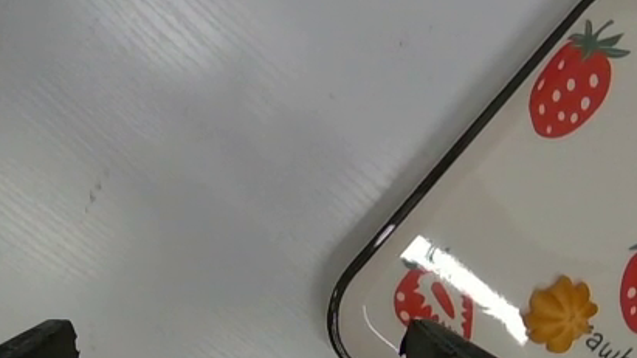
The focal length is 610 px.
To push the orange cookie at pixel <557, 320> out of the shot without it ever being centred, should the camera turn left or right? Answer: left
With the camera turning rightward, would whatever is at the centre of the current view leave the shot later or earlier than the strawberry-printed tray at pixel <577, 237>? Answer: earlier
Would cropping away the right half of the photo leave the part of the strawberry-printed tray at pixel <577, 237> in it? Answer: no
